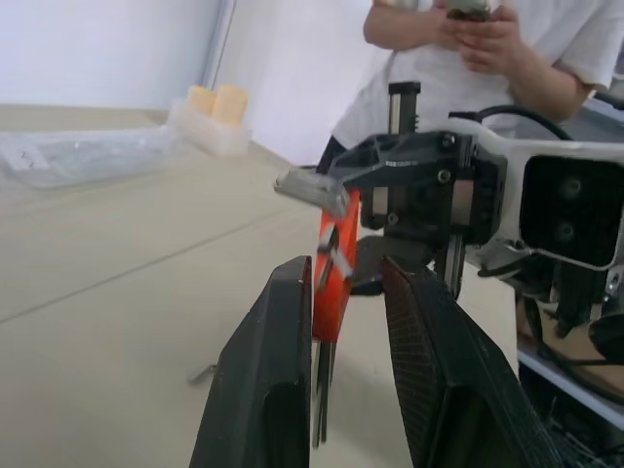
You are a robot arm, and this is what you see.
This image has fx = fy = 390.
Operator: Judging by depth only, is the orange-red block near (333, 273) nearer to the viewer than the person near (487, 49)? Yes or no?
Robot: yes
